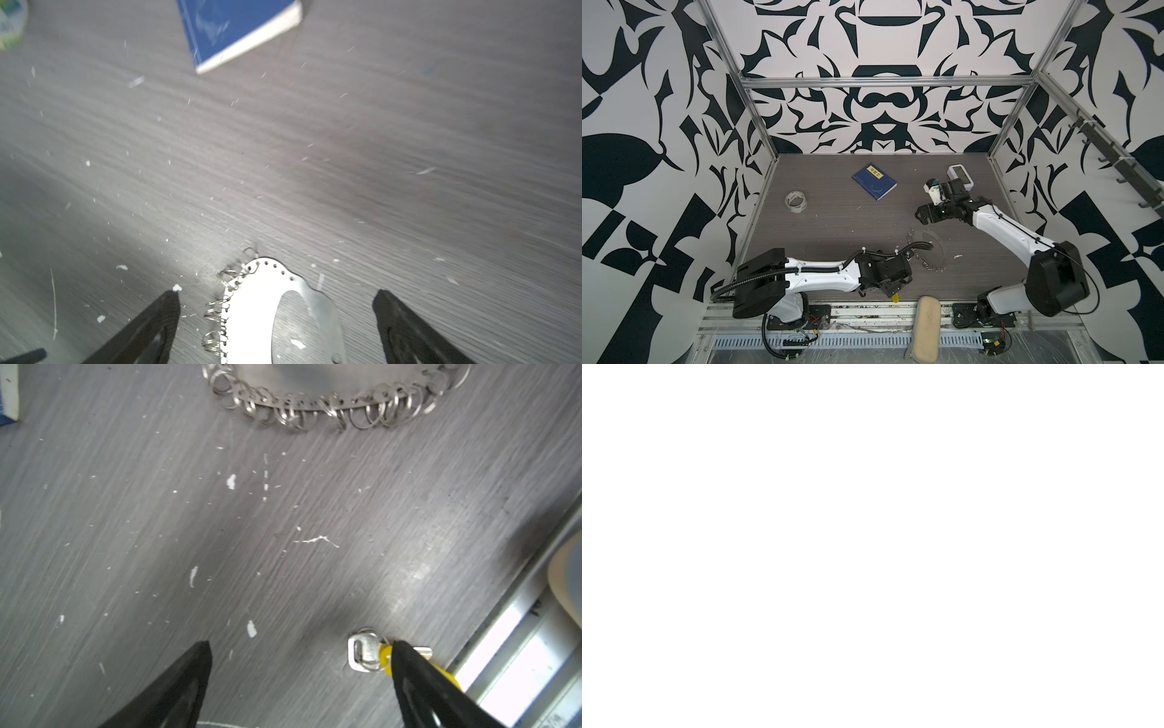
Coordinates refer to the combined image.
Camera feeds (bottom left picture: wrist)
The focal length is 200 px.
* **jaw tips to the silver key at (366, 652) forward along the tool axis:** 2.8 cm
* **hand lateral shift for the silver key at (366, 652):** 4.7 cm right
